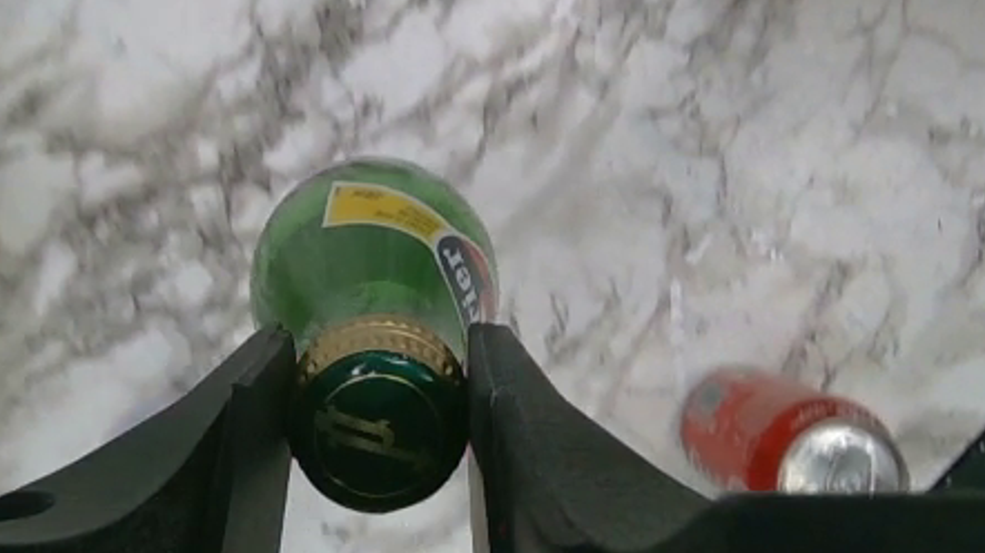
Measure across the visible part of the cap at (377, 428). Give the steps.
Real size ≈ 2.9 cm
Endpoints: (377, 317), (377, 511)
Size in pixels = 511 - 317 = 194 px
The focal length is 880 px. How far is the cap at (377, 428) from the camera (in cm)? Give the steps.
Depth = focal length · real size / size in pixels = 880 · 2.9 / 194 = 13.2 cm
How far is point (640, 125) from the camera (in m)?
0.461
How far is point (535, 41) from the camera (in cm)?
46.1
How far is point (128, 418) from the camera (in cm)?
45.5
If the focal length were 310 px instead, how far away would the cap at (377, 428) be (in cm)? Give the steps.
Depth = focal length · real size / size in pixels = 310 · 2.9 / 194 = 4.6 cm
